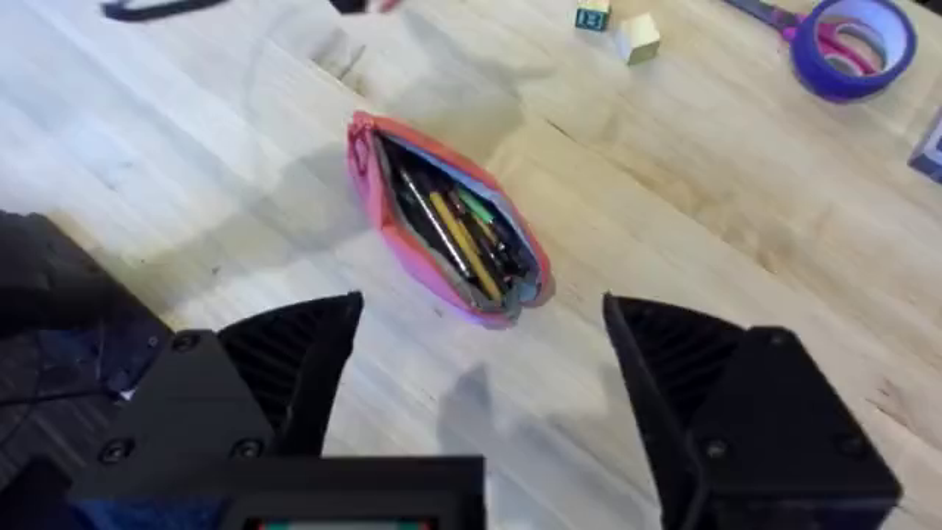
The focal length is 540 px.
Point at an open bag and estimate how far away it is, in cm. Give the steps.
Location: (442, 223)
Edge pixels: (363, 111), (520, 312)
Apparent size = √((520 − 363)² + (312 − 111)²) = 255 px
Real size ≈ 21.4 cm
Distance = focal length × real size / apparent size = 540 × 21.4 / 255 = 45.3 cm
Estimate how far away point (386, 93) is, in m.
0.542
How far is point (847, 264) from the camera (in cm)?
47.6
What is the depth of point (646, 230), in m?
0.495
